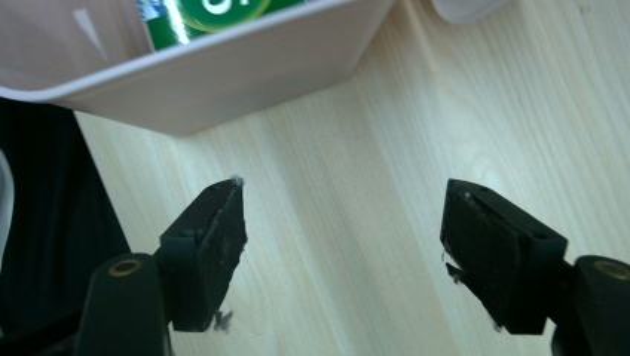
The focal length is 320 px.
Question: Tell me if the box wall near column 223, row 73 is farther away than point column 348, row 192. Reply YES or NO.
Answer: NO.

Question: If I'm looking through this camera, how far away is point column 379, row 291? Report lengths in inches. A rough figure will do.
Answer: 9 inches.

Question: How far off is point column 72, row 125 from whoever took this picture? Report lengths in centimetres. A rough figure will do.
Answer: 30 centimetres.

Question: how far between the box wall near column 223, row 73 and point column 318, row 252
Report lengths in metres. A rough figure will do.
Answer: 0.14 metres.

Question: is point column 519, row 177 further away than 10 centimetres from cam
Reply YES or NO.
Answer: YES.

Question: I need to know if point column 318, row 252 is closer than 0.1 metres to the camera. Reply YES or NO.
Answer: NO.

